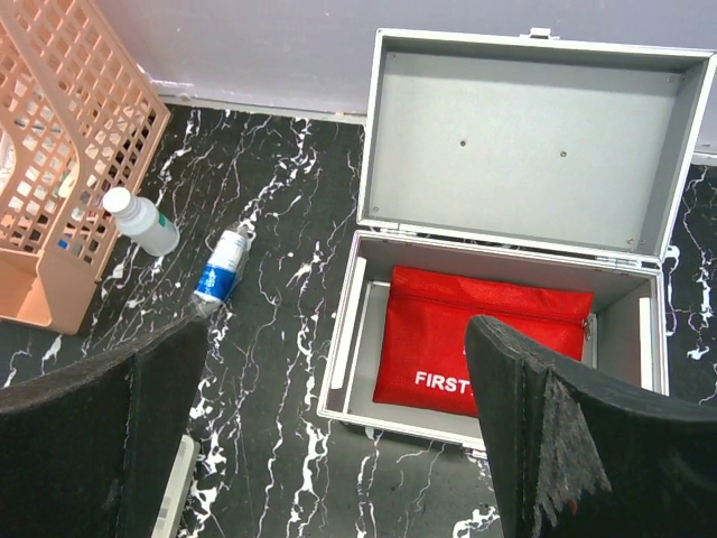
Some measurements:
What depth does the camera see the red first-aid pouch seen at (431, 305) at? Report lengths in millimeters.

422

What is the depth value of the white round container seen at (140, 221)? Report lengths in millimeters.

465

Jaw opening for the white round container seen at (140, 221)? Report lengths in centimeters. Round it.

4

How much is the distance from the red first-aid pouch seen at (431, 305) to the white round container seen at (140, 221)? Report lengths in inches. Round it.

12

